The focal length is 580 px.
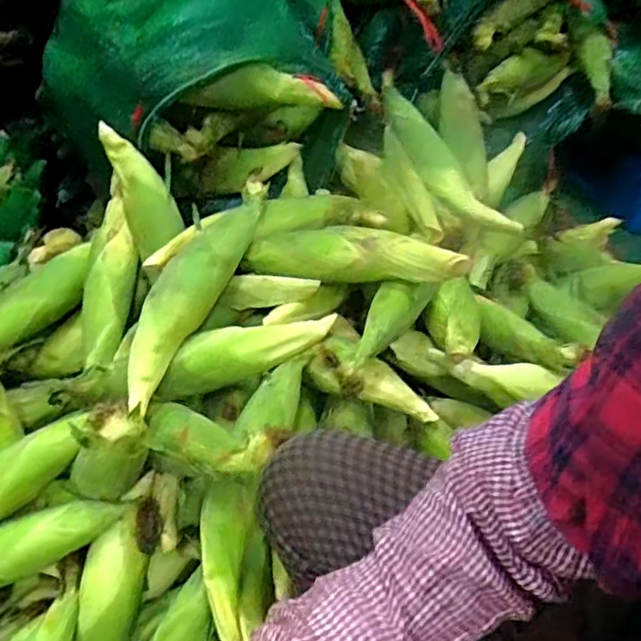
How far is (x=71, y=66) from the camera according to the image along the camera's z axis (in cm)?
86.5

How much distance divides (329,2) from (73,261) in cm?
54.5

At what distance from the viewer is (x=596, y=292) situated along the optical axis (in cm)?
104.5

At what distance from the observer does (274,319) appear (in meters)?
0.816

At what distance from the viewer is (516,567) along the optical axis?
0.381 meters

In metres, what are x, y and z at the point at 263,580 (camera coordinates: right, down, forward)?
(-0.067, 0.307, 0.691)

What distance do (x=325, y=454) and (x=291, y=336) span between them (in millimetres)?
236

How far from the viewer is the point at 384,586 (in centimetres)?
38.2

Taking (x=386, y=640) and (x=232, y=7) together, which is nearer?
(x=386, y=640)

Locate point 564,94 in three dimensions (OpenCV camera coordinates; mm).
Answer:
(496, -460, 1191)

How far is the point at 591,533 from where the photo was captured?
315 mm

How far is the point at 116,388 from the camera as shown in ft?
2.399

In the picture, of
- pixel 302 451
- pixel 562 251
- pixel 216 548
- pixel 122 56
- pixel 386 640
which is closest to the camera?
pixel 386 640

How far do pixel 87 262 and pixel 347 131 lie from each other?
19.19 inches

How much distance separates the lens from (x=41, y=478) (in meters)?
0.679

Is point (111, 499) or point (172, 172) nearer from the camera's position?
point (111, 499)

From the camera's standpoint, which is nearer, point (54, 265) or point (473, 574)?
point (473, 574)

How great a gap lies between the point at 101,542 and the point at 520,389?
1.855 ft

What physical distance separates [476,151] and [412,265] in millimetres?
519

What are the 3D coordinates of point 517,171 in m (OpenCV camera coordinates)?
(0.383, -0.290, 1.134)

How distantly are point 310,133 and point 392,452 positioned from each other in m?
0.684

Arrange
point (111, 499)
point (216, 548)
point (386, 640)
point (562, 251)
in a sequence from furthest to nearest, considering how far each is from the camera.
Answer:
1. point (562, 251)
2. point (111, 499)
3. point (216, 548)
4. point (386, 640)

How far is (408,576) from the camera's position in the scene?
1.246 ft
